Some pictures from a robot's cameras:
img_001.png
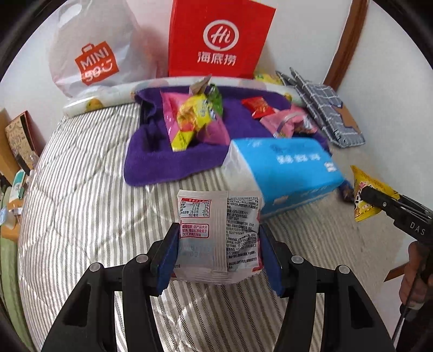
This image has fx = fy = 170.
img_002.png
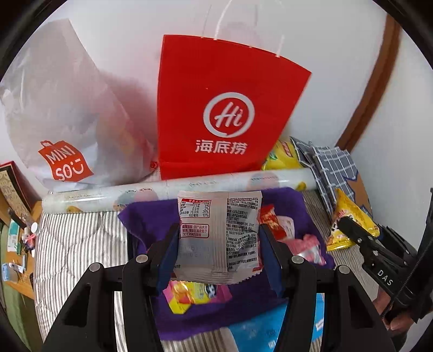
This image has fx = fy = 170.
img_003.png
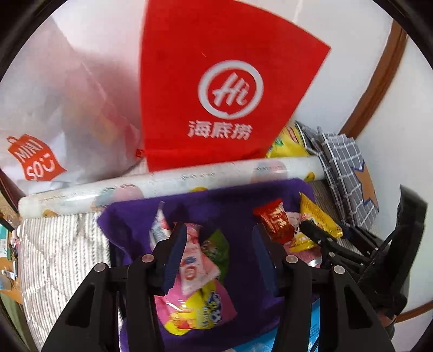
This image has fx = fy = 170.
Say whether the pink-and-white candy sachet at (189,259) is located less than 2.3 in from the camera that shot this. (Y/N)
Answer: N
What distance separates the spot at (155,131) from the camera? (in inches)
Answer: around 8.2 in
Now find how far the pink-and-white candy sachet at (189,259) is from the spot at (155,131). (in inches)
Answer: around 6.6 in
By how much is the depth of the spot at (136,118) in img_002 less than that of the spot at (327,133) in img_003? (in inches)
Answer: 3.2 in
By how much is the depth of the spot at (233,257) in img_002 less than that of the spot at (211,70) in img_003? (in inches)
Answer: 2.1 in
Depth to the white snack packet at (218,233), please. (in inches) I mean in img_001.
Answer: around 4.2 in
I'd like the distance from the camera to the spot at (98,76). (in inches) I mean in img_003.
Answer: around 7.2 in
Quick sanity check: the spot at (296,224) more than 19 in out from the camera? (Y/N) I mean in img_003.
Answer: N
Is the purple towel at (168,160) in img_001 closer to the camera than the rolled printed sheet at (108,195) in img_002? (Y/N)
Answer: Y
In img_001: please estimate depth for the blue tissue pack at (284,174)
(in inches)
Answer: around 6.5 in
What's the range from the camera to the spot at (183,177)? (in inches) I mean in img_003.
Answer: around 8.8 in
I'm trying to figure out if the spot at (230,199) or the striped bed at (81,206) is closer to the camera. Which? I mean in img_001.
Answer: the spot at (230,199)
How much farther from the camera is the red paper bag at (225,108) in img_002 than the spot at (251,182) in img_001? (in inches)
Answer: 3.1 in
